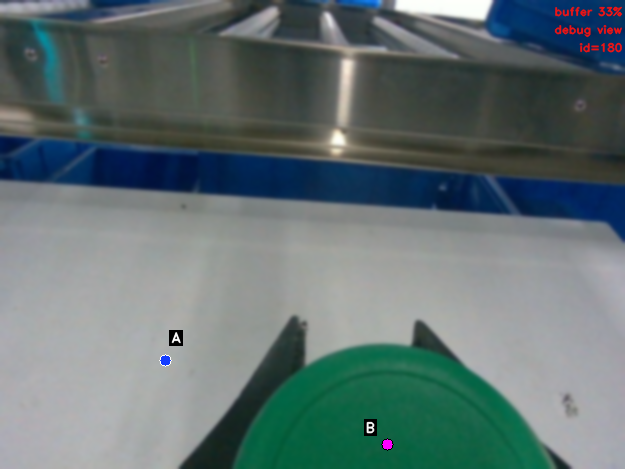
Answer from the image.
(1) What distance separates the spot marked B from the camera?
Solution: around 62 mm
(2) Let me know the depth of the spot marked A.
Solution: around 295 mm
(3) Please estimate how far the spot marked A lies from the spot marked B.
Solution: around 271 mm
